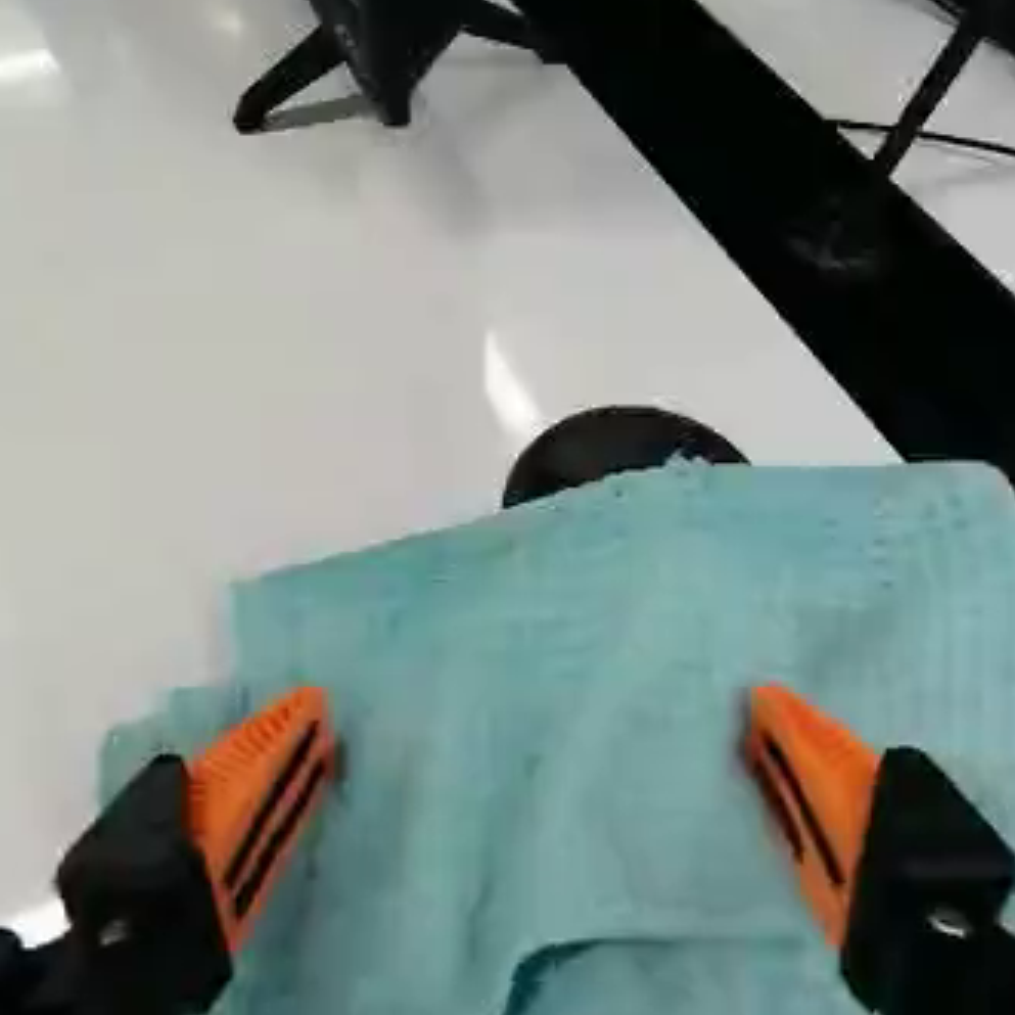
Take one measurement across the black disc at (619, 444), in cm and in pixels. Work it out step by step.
Real size ≈ 7.0 cm
Endpoints: (512, 465), (708, 427)
Size in the image = √((708 - 512)² + (465 - 427)²) = 200 px
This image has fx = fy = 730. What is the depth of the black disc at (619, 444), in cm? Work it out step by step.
Depth = focal length × real size / size in the image = 730 × 7.0 / 200 = 25.6 cm
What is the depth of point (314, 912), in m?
0.157
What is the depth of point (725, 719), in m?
0.181
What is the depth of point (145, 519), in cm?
22.5
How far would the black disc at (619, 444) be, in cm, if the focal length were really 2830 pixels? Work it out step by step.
Depth = focal length × real size / size in the image = 2830 × 7.0 / 200 = 99.0 cm
